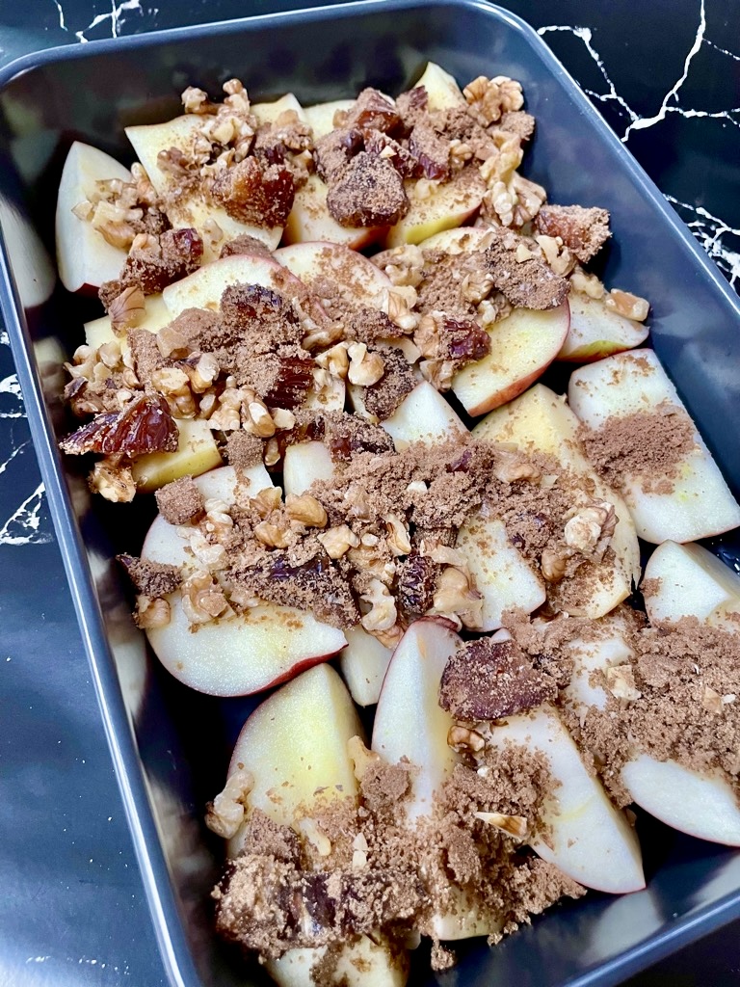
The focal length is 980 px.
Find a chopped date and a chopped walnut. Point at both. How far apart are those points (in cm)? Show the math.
Chopped date: at (127, 430), depth ≈ 24.2 cm
Chopped walnut: at (230, 806), depth ≈ 22.9 cm
Offset in the image plane ≈ 9.2 cm
Depth offset = 24.2 − 22.9 = 1.3 cm
Distance = √(offset in the image plane² + depth offset²) = √(9.2² + 1.3²) = 9.3 cm
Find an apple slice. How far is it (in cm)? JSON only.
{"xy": [566, 445], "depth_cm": 26.9}
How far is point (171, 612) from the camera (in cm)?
24.2
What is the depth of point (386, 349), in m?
0.268
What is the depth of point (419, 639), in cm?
23.9
